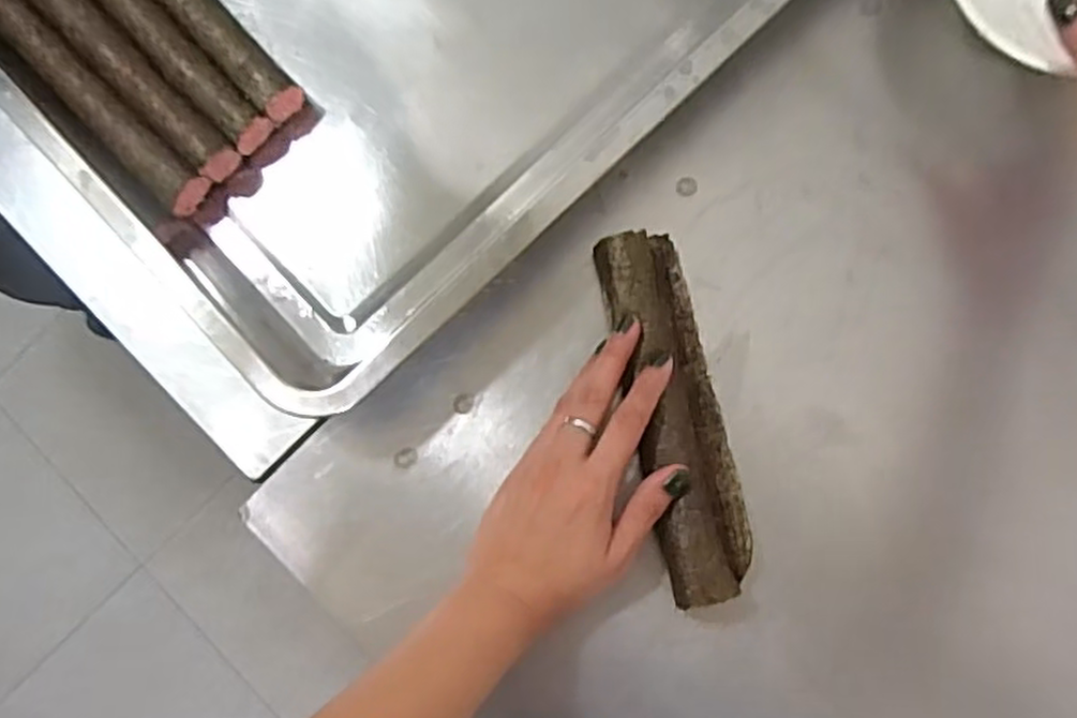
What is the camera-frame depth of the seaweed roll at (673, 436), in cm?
43.8
